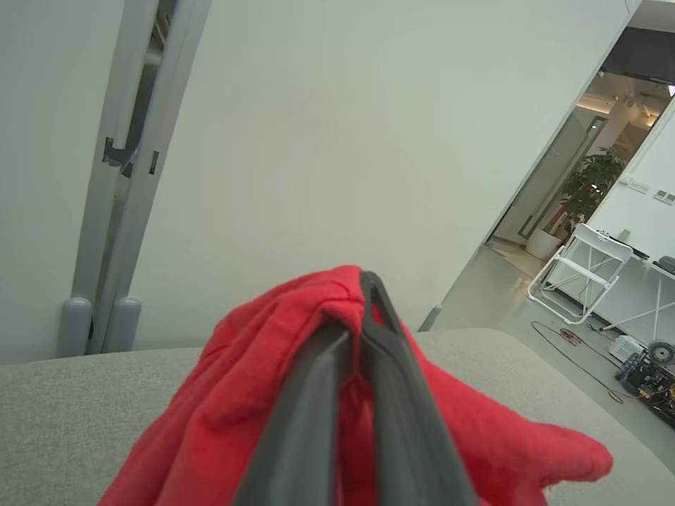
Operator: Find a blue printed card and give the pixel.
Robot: blue printed card not found
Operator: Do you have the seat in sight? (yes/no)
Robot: yes
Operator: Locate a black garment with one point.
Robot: can't see any black garment
